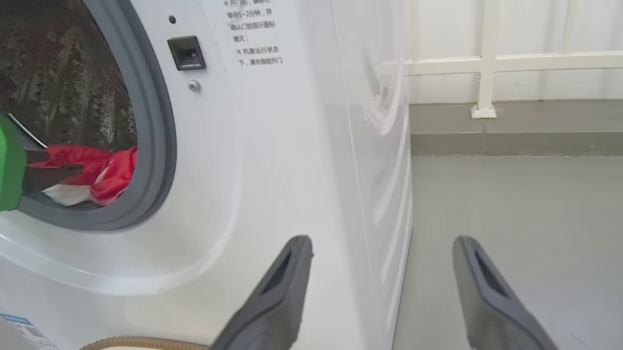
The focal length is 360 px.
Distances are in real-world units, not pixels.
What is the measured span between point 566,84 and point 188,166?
42.02 inches

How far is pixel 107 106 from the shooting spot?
2.158 ft

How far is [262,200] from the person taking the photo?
280mm

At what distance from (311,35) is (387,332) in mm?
372

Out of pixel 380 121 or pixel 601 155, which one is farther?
pixel 601 155

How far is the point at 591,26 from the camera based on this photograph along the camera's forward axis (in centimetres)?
80.7

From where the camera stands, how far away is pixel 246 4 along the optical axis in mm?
206

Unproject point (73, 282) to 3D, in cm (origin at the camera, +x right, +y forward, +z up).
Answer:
(-27.4, 44.8, -12.5)

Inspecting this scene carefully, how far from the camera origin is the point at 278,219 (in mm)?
286

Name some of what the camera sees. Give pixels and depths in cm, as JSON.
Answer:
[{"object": "white railing", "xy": [560, 60], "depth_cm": 83.4}, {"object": "clothes", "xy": [102, 170], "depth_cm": 45.0}]

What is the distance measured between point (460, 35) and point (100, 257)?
90.8 centimetres

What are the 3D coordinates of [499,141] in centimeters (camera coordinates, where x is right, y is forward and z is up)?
(50.2, 90.1, 9.4)

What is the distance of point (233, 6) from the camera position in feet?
0.69

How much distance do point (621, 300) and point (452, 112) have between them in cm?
66.7

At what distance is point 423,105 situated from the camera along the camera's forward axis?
3.557 ft

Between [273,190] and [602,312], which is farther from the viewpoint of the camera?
[602,312]

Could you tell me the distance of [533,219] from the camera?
676 millimetres
